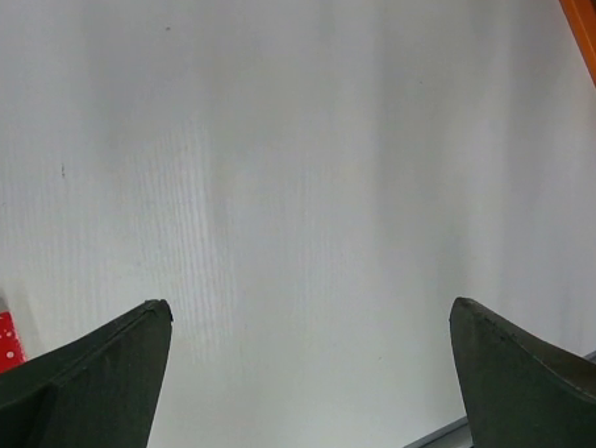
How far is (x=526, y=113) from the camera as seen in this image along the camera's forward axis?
511 mm

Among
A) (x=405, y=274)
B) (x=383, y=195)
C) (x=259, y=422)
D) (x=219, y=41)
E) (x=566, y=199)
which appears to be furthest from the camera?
(x=566, y=199)

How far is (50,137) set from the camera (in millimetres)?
272

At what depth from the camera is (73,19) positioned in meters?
0.271

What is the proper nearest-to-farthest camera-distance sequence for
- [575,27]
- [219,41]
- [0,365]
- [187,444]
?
[0,365] < [219,41] < [187,444] < [575,27]

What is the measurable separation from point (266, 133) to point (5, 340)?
0.639 feet

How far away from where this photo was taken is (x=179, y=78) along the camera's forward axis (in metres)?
0.308

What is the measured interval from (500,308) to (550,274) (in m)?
0.096

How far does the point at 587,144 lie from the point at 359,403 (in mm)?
402

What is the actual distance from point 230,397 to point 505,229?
1.071 feet

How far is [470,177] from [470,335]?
0.374 m

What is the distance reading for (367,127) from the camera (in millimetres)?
396

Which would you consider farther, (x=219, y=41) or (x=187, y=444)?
(x=187, y=444)

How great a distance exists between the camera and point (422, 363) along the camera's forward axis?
1.563 feet

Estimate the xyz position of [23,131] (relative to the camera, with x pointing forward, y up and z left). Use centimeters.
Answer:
(26.5, 4.7, 14.0)

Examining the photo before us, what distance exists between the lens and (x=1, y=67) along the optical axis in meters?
0.256

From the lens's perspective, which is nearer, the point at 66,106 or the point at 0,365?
the point at 0,365

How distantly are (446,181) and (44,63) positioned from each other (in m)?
0.327

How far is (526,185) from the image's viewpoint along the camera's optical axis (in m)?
0.530

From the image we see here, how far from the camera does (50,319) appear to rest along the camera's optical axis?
0.284 m

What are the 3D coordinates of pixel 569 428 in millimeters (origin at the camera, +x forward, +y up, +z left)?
(78, -32, -42)

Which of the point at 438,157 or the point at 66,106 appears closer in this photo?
the point at 66,106

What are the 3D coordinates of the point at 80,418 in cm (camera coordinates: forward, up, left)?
(9.2, -3.5, 3.9)
